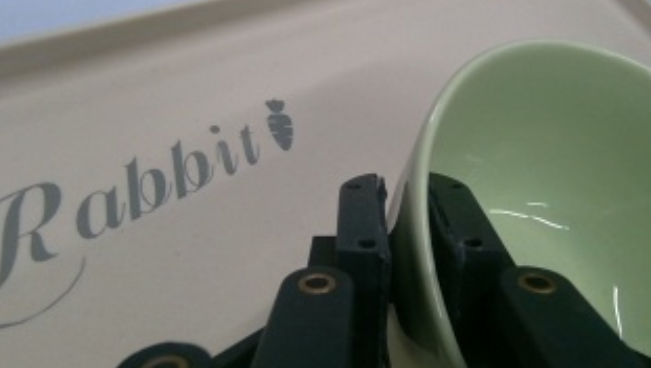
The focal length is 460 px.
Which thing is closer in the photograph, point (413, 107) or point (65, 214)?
point (65, 214)

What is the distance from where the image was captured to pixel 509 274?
0.07 m

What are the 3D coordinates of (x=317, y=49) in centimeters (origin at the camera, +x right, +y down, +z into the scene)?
(-0.3, -5.2, 17.5)

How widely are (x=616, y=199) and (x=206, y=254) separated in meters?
0.13

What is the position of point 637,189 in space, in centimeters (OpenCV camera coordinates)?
(9.8, 0.2, 13.6)

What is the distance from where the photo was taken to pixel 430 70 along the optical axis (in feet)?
0.62

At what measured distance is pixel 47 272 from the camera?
0.372ft

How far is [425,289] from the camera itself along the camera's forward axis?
0.07m

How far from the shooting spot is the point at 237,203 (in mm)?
136

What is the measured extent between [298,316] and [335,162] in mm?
94

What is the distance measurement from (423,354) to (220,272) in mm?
66

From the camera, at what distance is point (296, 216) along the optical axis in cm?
14.0

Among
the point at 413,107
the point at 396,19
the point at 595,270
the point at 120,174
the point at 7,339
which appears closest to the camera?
the point at 7,339

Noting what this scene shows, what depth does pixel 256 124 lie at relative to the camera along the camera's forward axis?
15.1cm

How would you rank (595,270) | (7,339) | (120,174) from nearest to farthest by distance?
(7,339) → (120,174) → (595,270)

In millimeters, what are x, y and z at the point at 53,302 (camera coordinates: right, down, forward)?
(-64, 28, 111)

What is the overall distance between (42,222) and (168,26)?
0.07 metres

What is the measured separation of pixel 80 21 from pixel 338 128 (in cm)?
9.0

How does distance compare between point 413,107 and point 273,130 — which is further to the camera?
point 413,107

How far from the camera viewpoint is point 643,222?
13.8 centimetres

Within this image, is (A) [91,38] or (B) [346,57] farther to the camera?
(B) [346,57]

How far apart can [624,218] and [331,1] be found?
13.7 cm

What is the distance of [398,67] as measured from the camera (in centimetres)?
18.4
